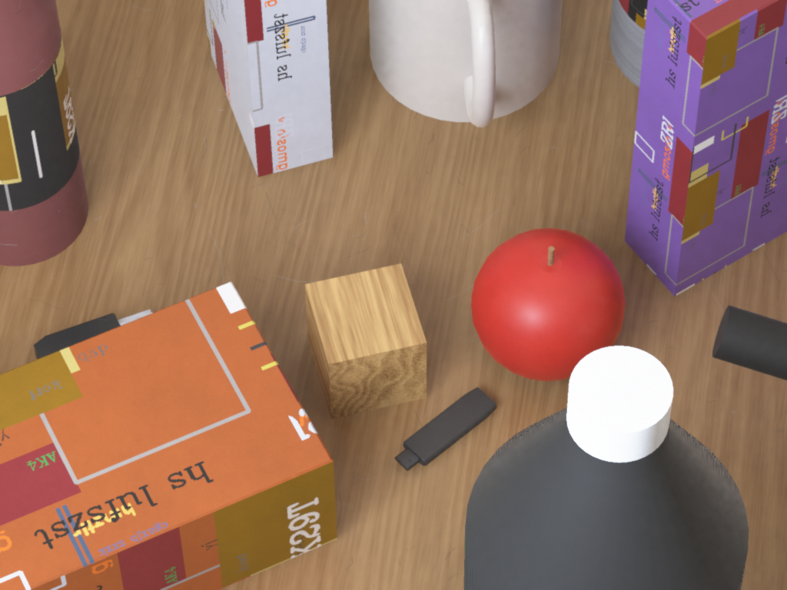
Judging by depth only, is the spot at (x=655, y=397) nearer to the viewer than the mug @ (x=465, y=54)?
Yep.
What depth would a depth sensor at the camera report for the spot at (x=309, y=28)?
About 119.1 cm.
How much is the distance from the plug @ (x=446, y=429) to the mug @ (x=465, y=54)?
About 17.1 cm.
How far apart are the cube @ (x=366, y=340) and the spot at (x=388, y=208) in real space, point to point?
About 10.6 cm.
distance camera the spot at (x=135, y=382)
About 112.7 cm.
